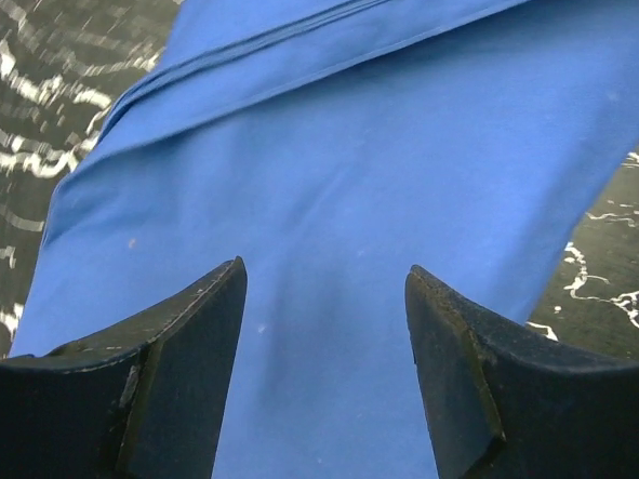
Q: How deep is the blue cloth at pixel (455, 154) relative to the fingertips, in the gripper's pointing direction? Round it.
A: 10 cm
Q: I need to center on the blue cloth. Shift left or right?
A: Right
